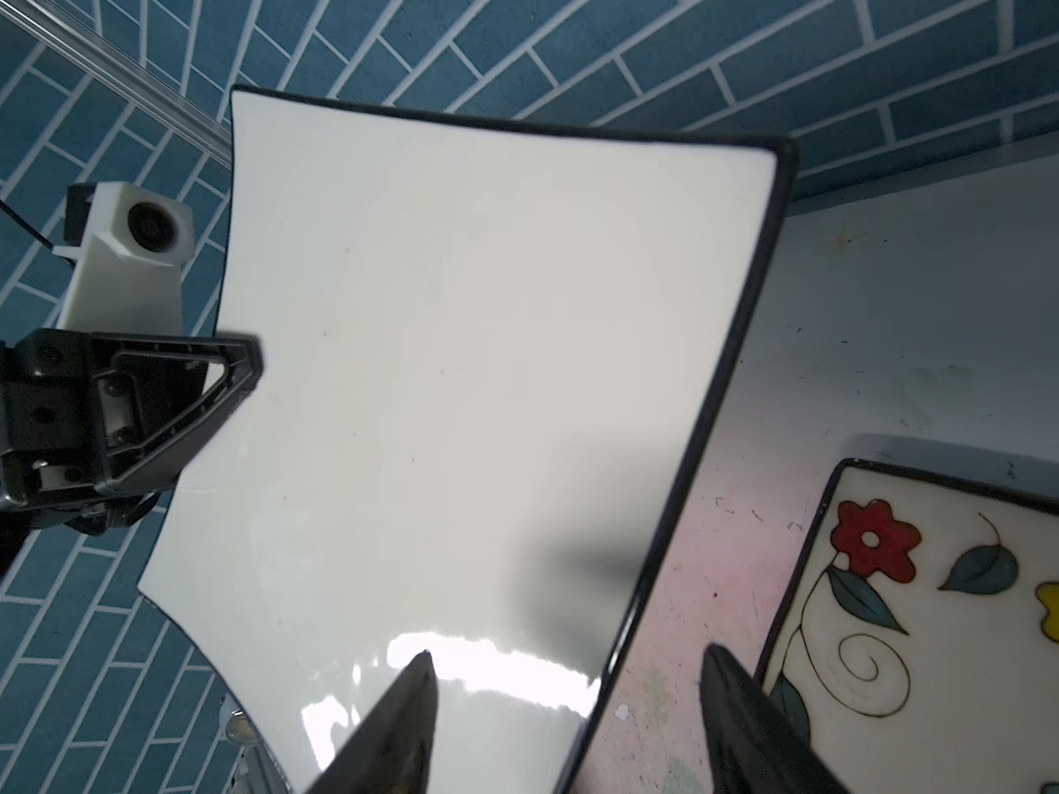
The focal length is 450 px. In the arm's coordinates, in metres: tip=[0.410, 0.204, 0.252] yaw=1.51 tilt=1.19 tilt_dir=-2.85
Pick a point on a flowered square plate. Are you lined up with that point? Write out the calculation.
Flowered square plate: pixel (973, 657)
Spot straight below the gripper: (613, 674)
Offset right in the image ≈ 0.065 m
Offset up in the image ≈ 0.018 m
Image right, in the arm's axes = (cos(yaw), sin(yaw)) = (cos(1.51), sin(1.51)) = (0.061, 0.998)
Image up, in the arm's axes = (-sin(yaw), cos(yaw)) = (-0.998, 0.061)
Move = offset right * image right + offset up * image up = 0.065 * (0.061, 0.998) + 0.018 * (-0.998, 0.061) = (-0.014, 0.066) m
Goal = tip + move = (0.410, 0.204) + (-0.014, 0.066) = (0.396, 0.270) m
Length of the move = sqrt((-0.014)^2 + 0.066^2) = 0.067 m
Lined up (within 0.02 m)? 0.067 >= 0.02, so no
